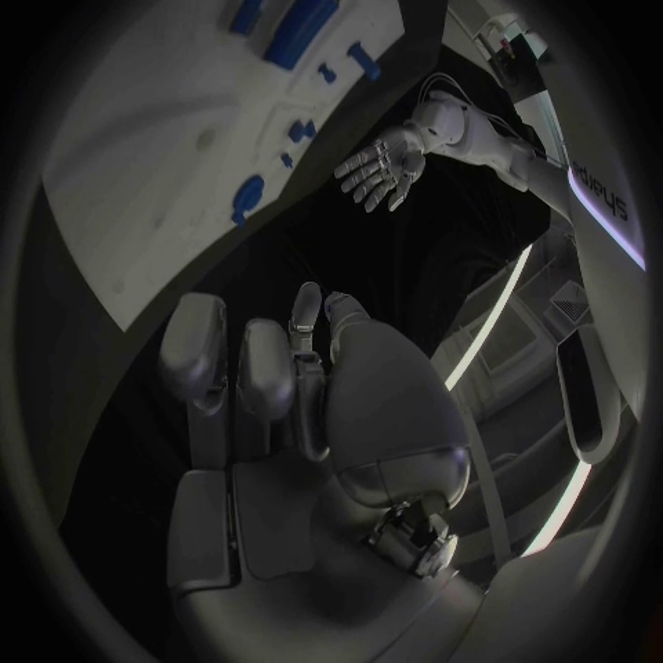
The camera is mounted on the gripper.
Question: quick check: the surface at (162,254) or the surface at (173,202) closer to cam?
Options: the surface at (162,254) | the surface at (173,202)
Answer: the surface at (173,202)

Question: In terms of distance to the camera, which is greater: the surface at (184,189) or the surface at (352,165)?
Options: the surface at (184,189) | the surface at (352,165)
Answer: the surface at (352,165)

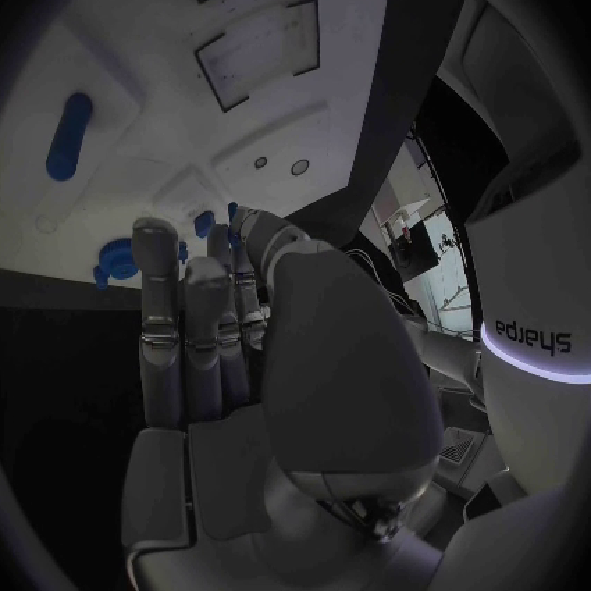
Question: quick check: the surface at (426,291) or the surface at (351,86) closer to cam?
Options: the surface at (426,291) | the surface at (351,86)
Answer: the surface at (351,86)

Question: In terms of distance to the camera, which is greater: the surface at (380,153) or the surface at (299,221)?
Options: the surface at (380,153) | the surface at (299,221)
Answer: the surface at (299,221)

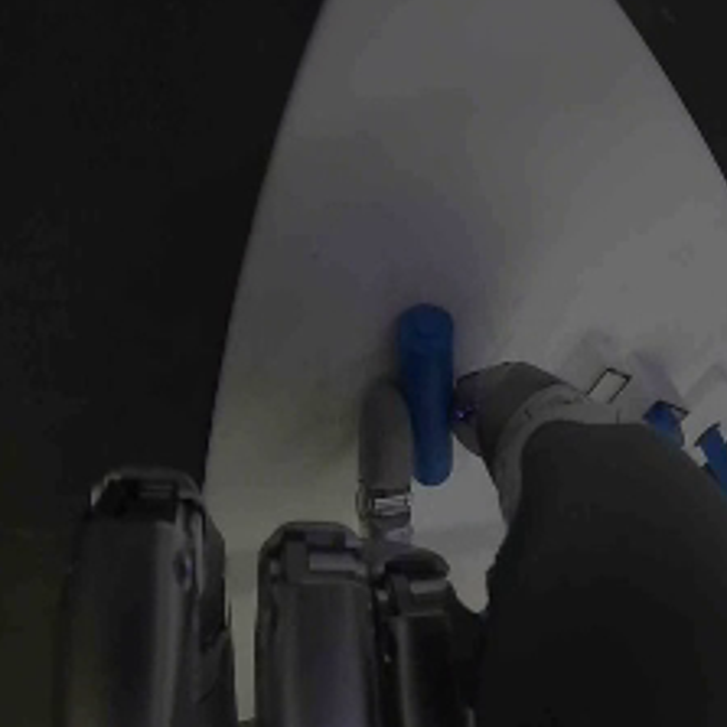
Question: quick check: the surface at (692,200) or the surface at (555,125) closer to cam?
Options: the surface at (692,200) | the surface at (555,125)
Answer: the surface at (555,125)

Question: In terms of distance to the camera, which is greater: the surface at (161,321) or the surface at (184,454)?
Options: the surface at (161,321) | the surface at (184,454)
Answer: the surface at (184,454)

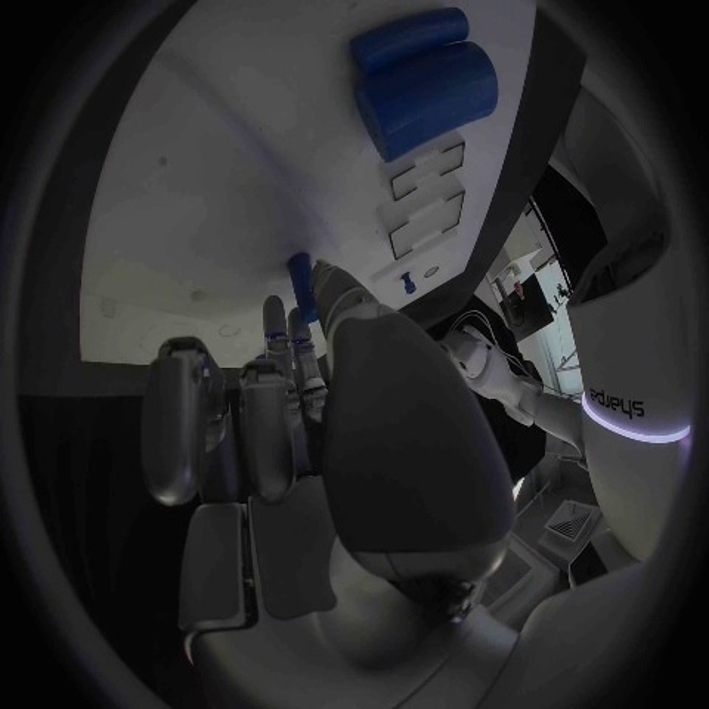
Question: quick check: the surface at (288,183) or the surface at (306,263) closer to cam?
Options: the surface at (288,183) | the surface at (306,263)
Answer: the surface at (288,183)

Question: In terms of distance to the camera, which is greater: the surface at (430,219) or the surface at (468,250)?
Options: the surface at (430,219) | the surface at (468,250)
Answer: the surface at (468,250)

